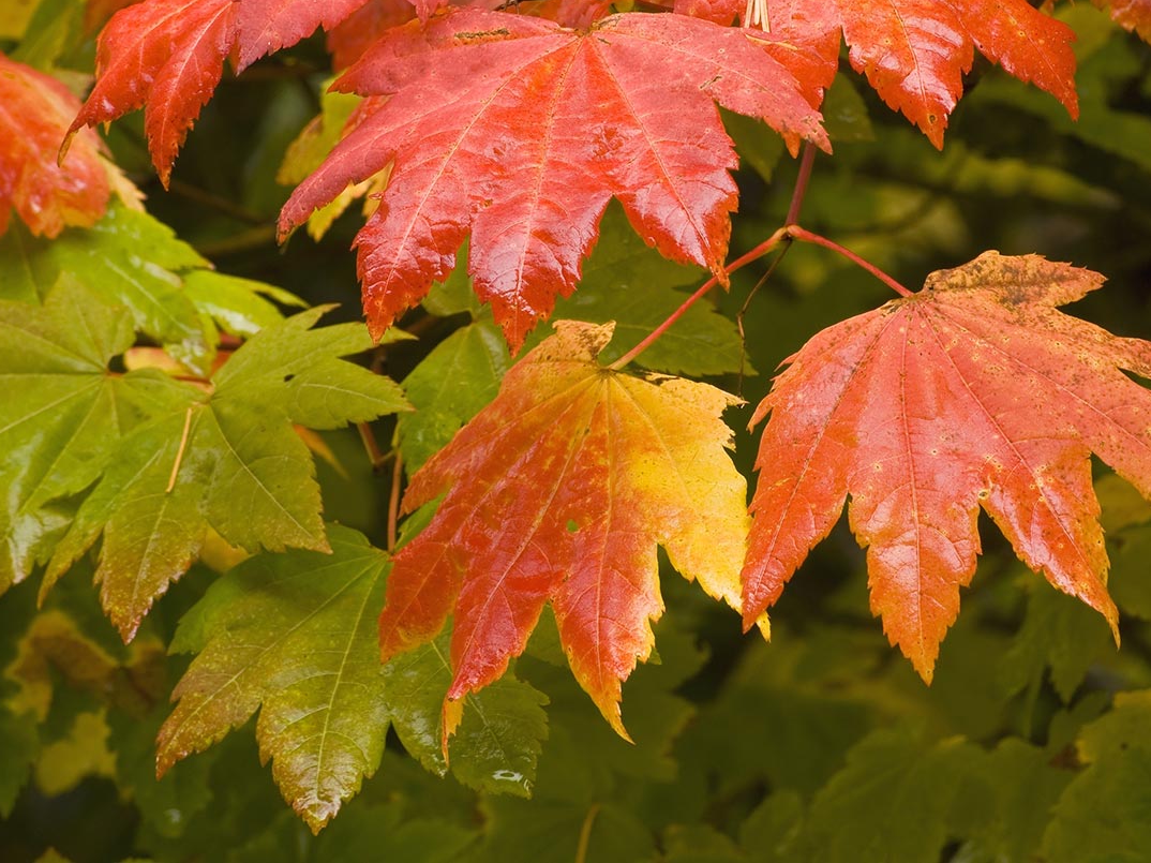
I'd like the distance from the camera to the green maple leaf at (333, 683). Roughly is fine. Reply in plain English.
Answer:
The green maple leaf at (333, 683) has a depth from the camera of 36 cm.
